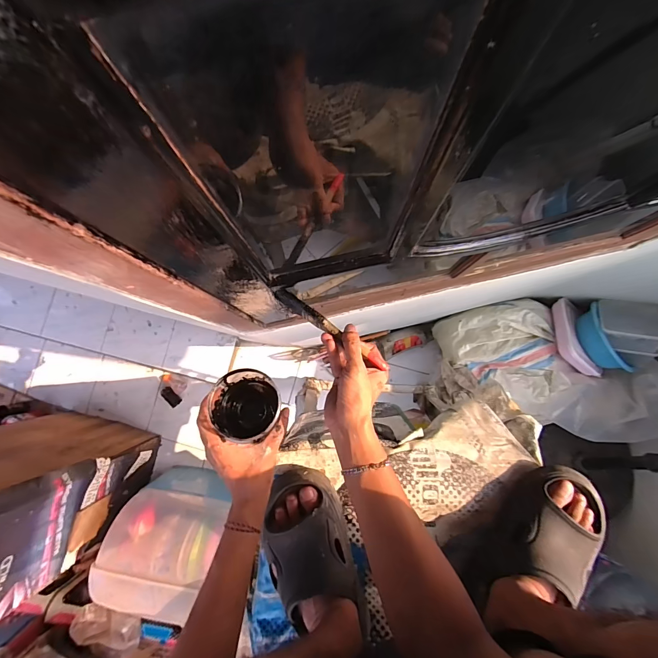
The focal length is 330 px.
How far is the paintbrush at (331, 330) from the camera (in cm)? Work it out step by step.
Edge pixels: (275, 290), (383, 369)
Physical size across the view ≈ 17.2 cm
Size in the image = sqrt((383 - 275)^2 + (369 - 290)^2) = 134 px
Distance = focal length * physical size / size in the image = 330 * 17.2 / 134 = 42.4 cm
